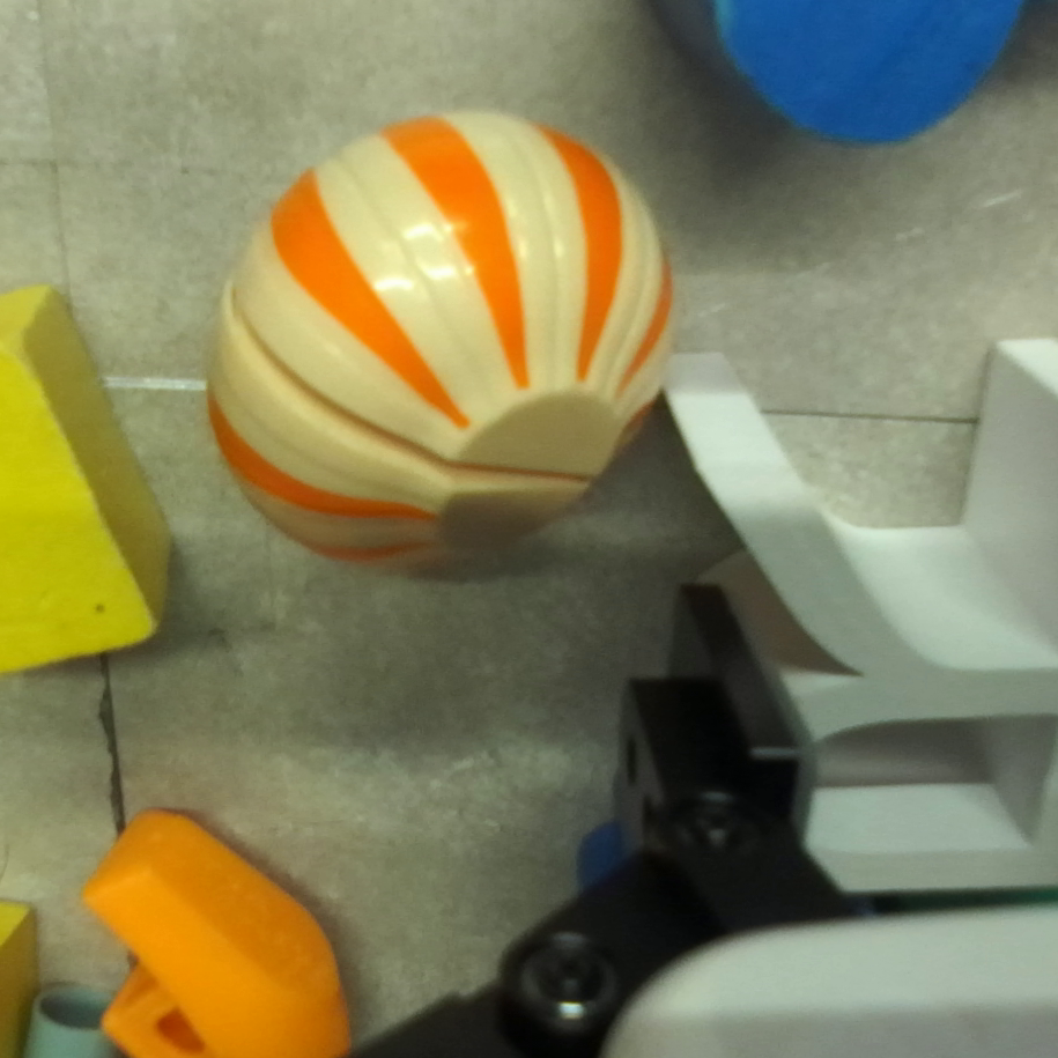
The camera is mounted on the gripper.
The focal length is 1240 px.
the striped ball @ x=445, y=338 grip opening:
1.8 inches
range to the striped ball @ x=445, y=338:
4.9 inches
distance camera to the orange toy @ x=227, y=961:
7.8 inches
